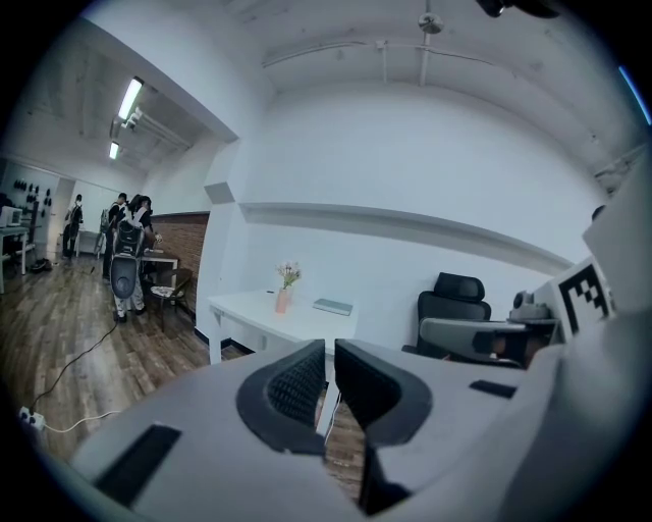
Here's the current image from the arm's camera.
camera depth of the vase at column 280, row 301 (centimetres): 78.4
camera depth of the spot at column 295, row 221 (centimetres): 128.2
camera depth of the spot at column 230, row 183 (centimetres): 116.3
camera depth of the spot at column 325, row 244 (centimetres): 119.8
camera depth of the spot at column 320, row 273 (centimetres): 119.1
